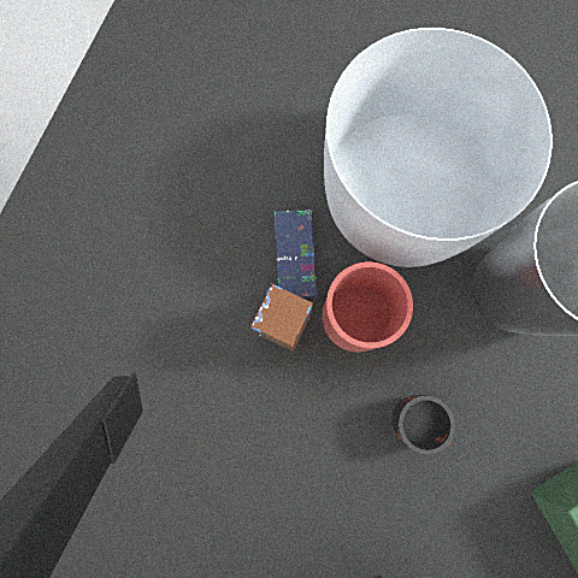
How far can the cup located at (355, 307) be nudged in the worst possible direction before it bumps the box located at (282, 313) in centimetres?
0.9 cm
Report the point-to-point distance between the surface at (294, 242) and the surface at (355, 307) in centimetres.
7.2 cm
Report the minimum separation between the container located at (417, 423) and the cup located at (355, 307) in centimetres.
4.4 cm
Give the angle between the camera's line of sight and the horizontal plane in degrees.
80°
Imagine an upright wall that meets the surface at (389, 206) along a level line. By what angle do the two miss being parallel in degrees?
90°
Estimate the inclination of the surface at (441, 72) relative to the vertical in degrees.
2°
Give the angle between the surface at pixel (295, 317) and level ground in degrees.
1°
